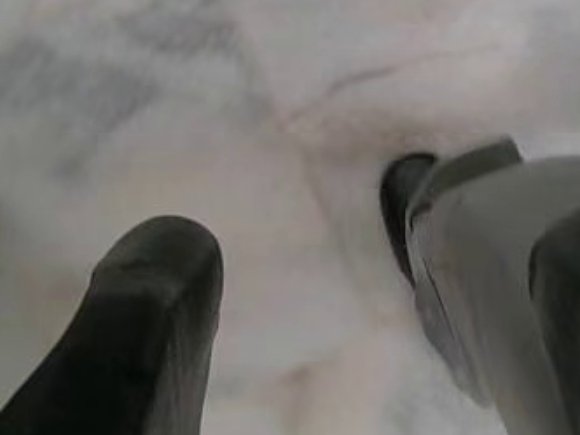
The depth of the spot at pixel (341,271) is 61 cm.
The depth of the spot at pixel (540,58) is 56 cm.
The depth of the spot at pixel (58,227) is 62 cm.
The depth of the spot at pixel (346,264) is 60 cm.
